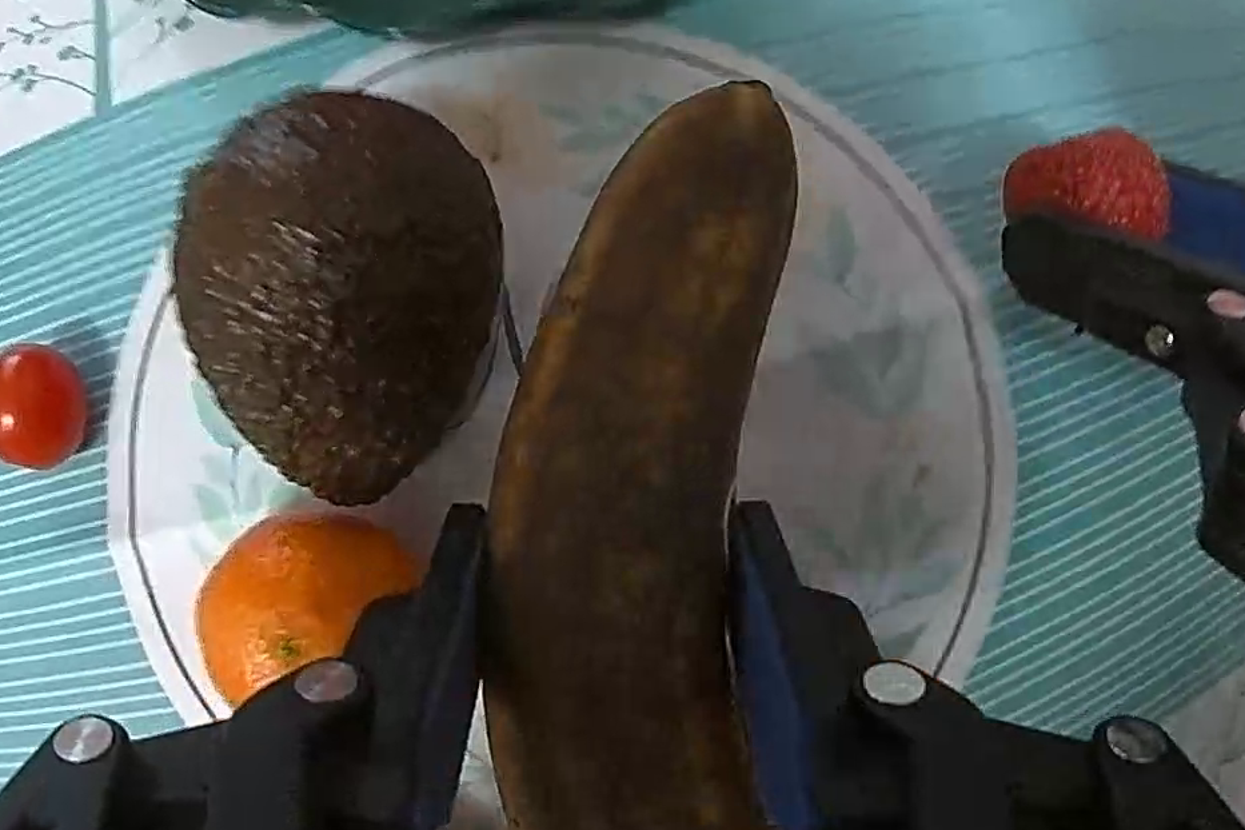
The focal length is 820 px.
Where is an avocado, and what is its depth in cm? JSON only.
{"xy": [335, 294], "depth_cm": 12.2}
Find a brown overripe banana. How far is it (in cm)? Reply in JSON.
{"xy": [642, 487], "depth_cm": 10.1}
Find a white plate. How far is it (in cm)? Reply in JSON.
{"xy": [922, 354], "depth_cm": 17.3}
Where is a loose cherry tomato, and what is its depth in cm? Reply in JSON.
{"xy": [31, 407], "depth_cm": 14.4}
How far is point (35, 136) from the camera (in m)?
0.182
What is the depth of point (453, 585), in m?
0.096
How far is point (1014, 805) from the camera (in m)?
0.061
